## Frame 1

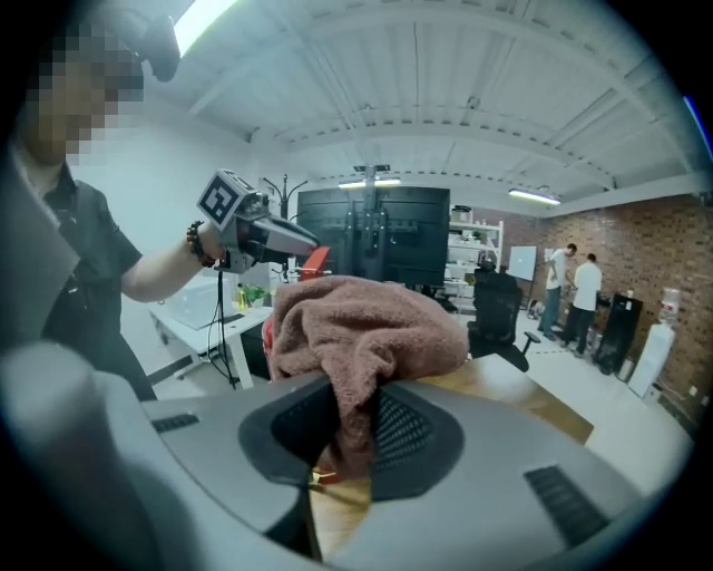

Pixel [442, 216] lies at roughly 1.06 meters from the camera.
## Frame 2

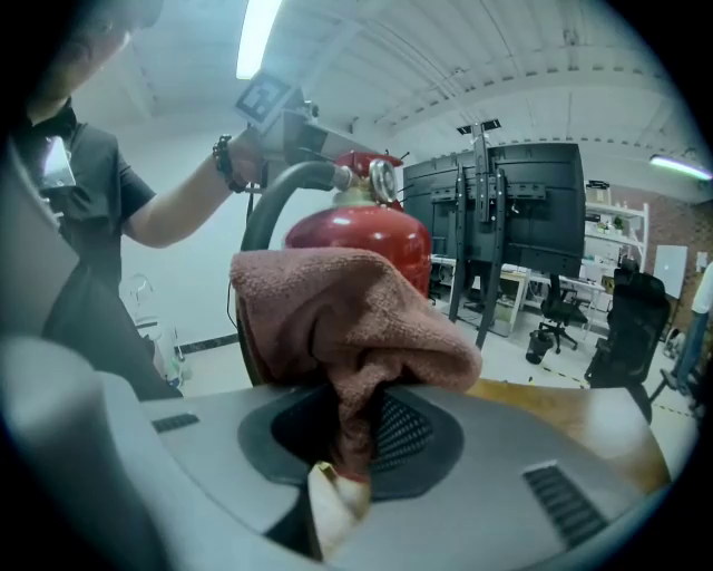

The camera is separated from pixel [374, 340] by 0.08 meters.
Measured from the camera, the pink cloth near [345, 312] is 0.09 meters away.
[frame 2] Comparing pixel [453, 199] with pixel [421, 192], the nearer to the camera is pixel [453, 199].
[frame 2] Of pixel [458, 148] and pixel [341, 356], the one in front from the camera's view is pixel [341, 356].
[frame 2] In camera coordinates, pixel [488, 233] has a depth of 0.77 meters.
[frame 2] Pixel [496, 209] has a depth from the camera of 0.69 meters.
